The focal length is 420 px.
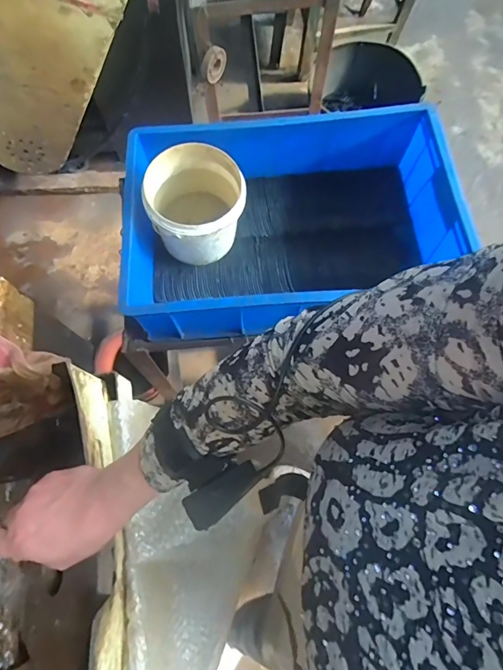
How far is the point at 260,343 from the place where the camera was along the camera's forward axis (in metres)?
0.332

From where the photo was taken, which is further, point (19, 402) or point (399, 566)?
point (19, 402)

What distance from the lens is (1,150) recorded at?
4.013 feet

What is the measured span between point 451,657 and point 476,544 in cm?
5.0

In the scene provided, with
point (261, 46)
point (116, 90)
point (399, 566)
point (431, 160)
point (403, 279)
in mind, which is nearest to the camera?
point (399, 566)

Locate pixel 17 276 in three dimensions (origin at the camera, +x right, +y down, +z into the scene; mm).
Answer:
(-823, -210, 1406)

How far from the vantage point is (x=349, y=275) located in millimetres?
758

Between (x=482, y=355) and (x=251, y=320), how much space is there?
0.497m

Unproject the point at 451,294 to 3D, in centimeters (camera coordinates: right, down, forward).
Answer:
(10.4, -2.2, 22.4)

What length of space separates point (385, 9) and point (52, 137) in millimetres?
1766

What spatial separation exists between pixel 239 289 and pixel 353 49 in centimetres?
142.4

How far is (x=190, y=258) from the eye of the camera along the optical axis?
2.376 feet

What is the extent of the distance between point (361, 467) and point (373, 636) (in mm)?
78

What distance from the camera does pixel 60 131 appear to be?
1174mm

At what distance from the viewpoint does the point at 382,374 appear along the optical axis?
0.255 m

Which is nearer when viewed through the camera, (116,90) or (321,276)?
(321,276)

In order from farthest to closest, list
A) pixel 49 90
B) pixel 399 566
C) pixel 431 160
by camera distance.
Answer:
pixel 49 90
pixel 431 160
pixel 399 566

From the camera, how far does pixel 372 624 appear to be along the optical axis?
22.9 cm

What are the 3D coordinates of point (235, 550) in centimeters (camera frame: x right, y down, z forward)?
(-2.4, 29.6, 61.3)

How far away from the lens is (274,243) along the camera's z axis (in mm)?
770

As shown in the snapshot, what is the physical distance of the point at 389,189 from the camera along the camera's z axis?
0.819m

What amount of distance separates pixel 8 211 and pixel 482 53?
2497mm

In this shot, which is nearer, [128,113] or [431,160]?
[431,160]
